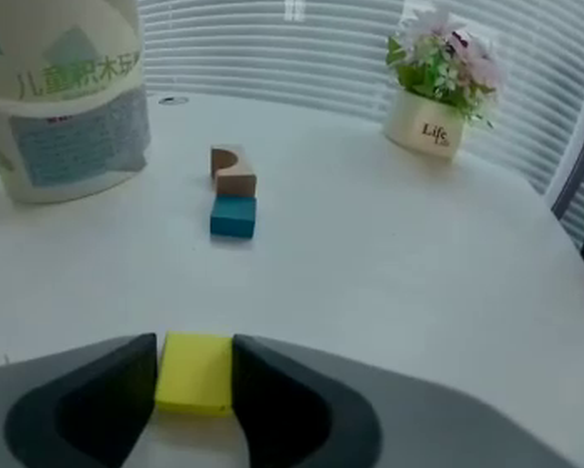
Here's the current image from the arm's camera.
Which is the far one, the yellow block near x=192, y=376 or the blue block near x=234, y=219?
The blue block.
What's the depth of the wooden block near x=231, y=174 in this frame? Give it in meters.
0.173 m.
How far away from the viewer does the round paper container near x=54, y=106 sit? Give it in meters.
0.111 m.
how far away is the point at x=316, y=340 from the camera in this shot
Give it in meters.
0.127 m.
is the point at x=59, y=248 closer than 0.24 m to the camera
Yes.
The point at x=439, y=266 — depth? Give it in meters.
0.188 m.
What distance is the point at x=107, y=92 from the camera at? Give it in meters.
0.141 m.
